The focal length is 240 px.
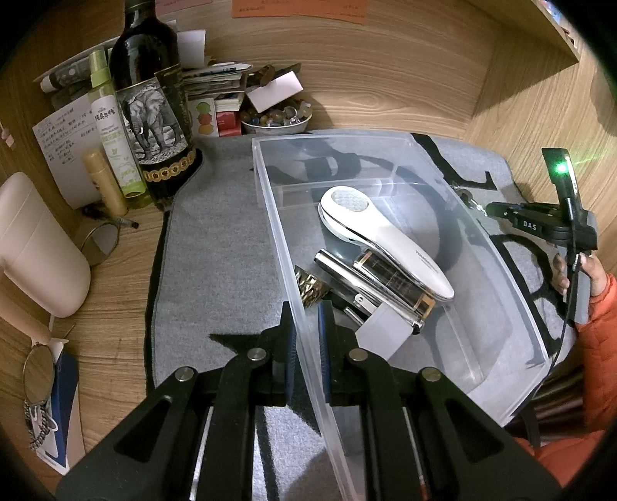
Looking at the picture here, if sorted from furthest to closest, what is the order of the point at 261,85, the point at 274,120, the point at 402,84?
the point at 402,84
the point at 274,120
the point at 261,85

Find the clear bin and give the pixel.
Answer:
[501, 278]

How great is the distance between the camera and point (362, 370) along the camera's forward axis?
70 mm

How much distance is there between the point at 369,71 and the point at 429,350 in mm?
429

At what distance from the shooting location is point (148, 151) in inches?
6.90

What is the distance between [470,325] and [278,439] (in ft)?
0.61

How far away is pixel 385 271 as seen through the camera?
0.632ft

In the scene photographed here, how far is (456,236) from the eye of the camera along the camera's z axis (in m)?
0.18

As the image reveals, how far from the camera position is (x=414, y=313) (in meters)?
0.17

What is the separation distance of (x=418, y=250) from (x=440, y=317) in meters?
0.07

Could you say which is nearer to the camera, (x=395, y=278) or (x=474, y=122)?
(x=395, y=278)

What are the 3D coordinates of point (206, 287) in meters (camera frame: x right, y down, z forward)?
(-0.088, 0.033, 0.187)

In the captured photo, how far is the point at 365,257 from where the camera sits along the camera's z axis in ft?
0.66

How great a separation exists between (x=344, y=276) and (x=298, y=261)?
0.150 ft

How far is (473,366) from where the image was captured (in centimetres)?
15.7

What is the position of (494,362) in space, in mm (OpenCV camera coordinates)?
(176, 108, 154)

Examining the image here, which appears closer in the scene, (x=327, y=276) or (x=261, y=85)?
(x=327, y=276)

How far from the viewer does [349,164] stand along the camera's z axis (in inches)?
9.25
